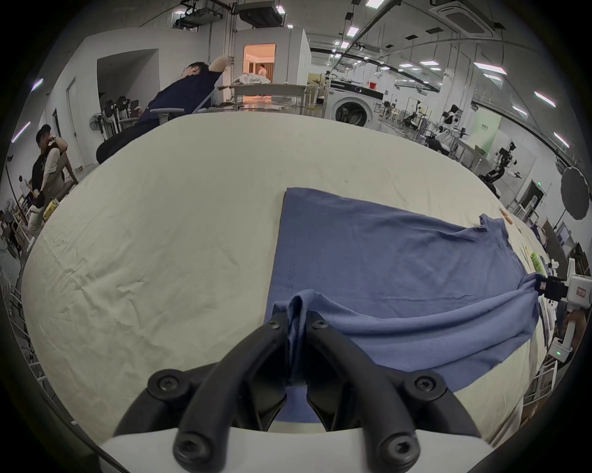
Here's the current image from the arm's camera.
[request] How far into the scene is the spot at pixel [282, 92], counting from the camera?
[A] 55.7 in
[B] 104.8 in
[C] 197.2 in
[reply] [A]
[request] For the spot at pixel [271, 184] and the spot at pixel [213, 248], which is farther from the camera?
[A] the spot at pixel [213, 248]
[B] the spot at pixel [271, 184]
[reply] [B]
[request] Depth estimate for the spot at pixel [277, 269], please.
[A] 3.4 in
[B] 14.3 in
[C] 6.9 in
[reply] [C]
[request] Is the spot at pixel [191, 202] nearer to the camera than the spot at pixel [298, 382], or the other way round?
[A] the spot at pixel [191, 202]
[B] the spot at pixel [298, 382]
[reply] [B]
[request] Estimate the distance from the camera to the spot at pixel [245, 216].
[A] 5.8 in
[B] 8.7 in
[reply] [B]
[request] Judging from the image, how far is the spot at pixel [277, 269] from the spot at pixel [245, 216]?
[A] 3.5 in
[B] 5.0 in
[C] 2.4 in
[D] 7.3 in
[reply] [A]
